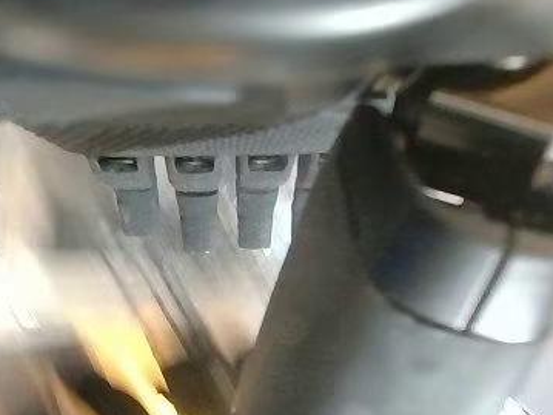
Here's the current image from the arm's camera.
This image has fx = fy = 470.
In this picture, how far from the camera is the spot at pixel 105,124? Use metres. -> 0.082 m.
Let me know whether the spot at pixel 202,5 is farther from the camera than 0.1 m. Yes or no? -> No.
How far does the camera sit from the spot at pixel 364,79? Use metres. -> 0.064 m.
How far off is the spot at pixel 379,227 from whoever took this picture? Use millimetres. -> 53 mm.
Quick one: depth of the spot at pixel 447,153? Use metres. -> 0.054 m.
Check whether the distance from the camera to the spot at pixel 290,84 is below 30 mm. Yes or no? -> No.
